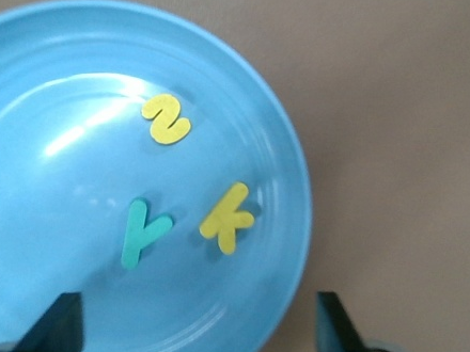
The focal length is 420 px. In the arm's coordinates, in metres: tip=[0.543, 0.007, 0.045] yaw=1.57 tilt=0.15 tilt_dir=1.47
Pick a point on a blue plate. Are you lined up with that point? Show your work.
Blue plate: pixel (22, 149)
Where the gripper would land: (192, 259)
Offset right in the picture ≈ -0.079 m
Offset up in the picture ≈ 0.059 m
Picture right, in the arm's axes = (cos(yaw), sin(yaw)) = (cos(1.57), sin(1.57)) = (0.001, 1.000)
Picture up, in the arm's axes = (-sin(yaw), cos(yaw)) = (-1.000, 0.001)
Move = offset right × picture right + offset up × picture up = -0.079 × (0.001, 1.000) + 0.059 × (-1.000, 0.001) = (-0.059, -0.079) m
New position = tip + move = (0.543, 0.007) + (-0.059, -0.079) = (0.484, -0.072) m
Length of the move = √((-0.059)² + (-0.079)²) = 0.099 m
Lined up (within 0.02 m)? 0.099 ≥ 0.02, so no
